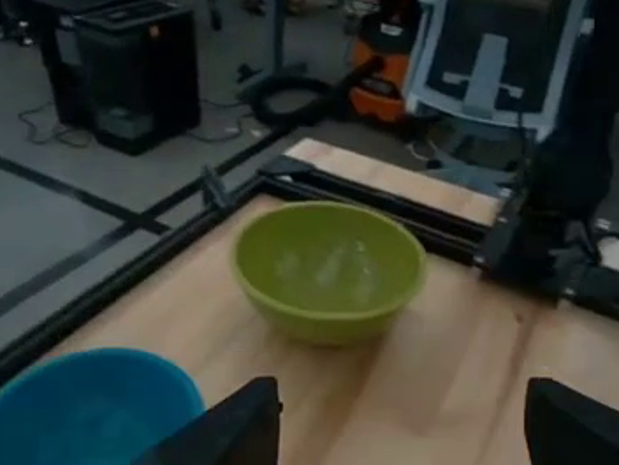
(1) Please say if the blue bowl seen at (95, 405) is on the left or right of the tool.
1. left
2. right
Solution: 1
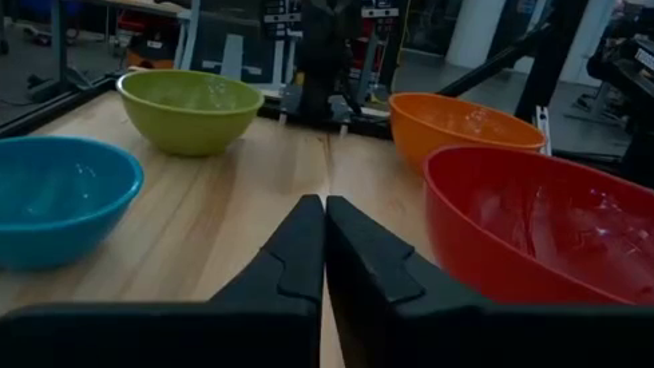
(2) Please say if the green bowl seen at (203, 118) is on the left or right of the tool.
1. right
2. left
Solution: 2
